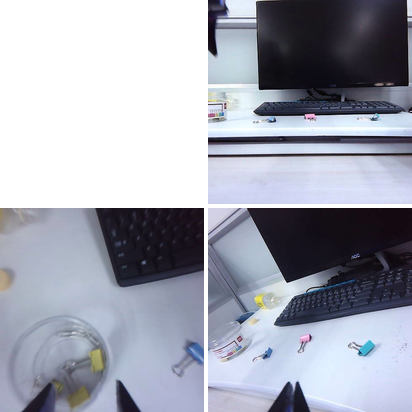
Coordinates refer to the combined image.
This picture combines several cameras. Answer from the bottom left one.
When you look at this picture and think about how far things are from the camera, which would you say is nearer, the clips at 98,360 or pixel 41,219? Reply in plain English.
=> The clips at 98,360 is closest.
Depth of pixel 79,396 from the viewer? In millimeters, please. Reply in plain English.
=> 233 millimetres, roughly.
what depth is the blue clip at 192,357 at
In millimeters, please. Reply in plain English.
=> Roughly 249 millimetres from the viewpoint.
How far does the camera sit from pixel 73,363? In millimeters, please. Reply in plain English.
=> Somewhere near 251 millimetres.
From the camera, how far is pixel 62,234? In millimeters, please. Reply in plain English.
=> Roughly 312 millimetres from the viewpoint.
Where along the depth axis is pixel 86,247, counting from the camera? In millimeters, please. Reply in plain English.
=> Around 304 millimetres.
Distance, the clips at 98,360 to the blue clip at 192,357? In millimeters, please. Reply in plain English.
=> Roughly 122 millimetres in a straight line.
